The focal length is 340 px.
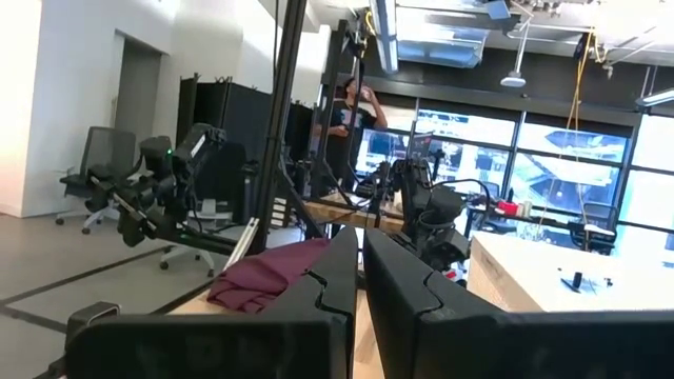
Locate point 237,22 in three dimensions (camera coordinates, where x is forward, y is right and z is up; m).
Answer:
(3.809, -1.113, 1.877)

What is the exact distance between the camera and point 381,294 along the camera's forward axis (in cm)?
8.5

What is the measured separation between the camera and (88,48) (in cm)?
323.9

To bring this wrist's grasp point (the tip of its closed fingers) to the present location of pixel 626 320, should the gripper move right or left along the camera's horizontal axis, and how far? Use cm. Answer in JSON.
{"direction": "right", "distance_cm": 2.0}

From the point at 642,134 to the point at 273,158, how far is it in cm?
512.7

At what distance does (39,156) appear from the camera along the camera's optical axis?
2.968m

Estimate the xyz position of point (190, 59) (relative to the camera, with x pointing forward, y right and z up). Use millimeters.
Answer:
(3930, -1697, 1511)

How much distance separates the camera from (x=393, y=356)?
0.078m

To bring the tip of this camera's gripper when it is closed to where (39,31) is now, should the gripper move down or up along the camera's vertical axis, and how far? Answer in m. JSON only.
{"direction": "up", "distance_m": 1.358}

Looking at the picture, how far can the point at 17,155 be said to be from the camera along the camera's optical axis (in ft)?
9.494

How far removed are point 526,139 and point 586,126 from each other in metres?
0.710

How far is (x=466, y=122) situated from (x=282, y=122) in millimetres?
4240

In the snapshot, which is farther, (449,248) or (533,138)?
(533,138)

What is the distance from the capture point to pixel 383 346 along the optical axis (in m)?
0.086

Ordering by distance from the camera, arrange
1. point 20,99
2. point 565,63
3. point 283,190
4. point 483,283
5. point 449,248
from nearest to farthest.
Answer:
point 483,283 → point 449,248 → point 283,190 → point 20,99 → point 565,63

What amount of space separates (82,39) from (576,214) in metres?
5.781

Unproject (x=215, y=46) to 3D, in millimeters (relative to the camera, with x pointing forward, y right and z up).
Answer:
(3865, -1381, 1629)

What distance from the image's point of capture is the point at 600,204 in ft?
13.827

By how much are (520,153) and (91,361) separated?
16.447ft

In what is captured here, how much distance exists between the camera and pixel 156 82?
4019 millimetres

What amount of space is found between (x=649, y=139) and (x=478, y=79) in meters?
2.129

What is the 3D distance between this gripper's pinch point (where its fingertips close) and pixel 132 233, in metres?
0.890

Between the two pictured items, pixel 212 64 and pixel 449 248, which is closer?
pixel 449 248

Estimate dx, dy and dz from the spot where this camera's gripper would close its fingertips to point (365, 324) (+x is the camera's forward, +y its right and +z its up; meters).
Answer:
(0.495, 0.041, -0.220)

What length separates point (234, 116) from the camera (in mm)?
3262

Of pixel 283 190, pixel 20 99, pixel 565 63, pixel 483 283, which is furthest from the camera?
pixel 565 63

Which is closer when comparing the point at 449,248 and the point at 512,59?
the point at 449,248
